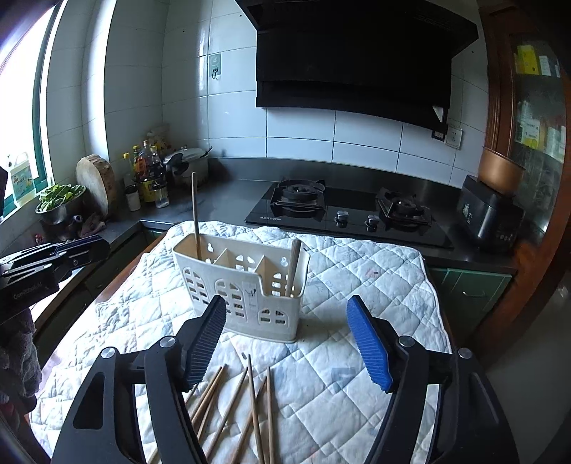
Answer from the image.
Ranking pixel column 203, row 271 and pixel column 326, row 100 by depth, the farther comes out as pixel column 326, row 100.
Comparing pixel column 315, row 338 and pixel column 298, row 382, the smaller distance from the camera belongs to pixel column 298, row 382.
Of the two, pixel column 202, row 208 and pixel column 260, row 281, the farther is pixel column 202, row 208.
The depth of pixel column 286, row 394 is 25.6 cm.
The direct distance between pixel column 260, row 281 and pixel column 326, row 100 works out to 88.3 cm.
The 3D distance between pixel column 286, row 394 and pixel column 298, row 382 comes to 2.7 cm.
